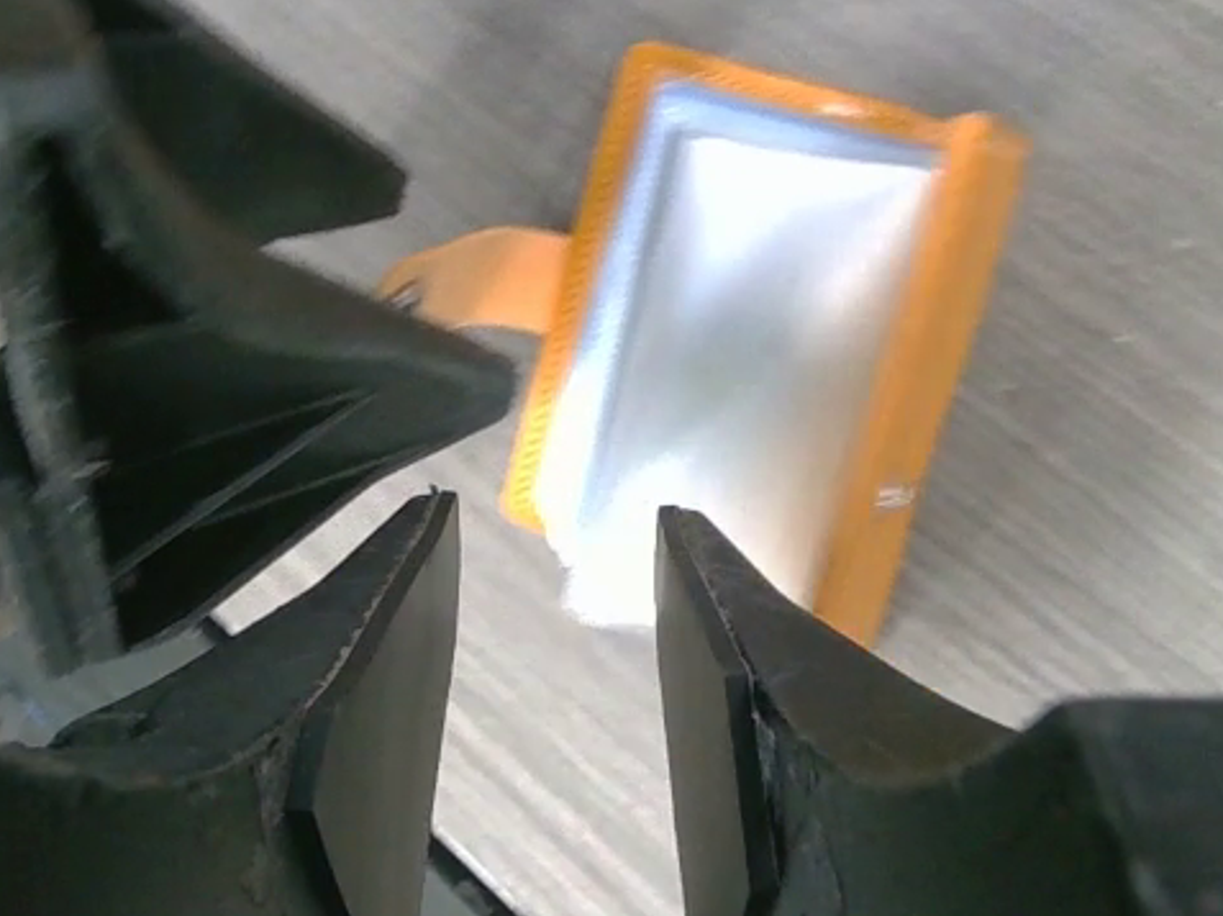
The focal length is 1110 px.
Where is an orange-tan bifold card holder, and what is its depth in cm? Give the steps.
Location: (747, 309)
Opposite edges: (389, 279), (950, 404)
Size in pixels = √((950 − 389)² + (404 − 279)²) = 575 px
Physical size ≈ 11.3 cm
Distance = focal length × physical size / size in pixels = 1110 × 11.3 / 575 = 21.8 cm
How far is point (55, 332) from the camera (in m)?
0.121
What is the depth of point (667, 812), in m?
0.245
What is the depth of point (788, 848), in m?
0.060
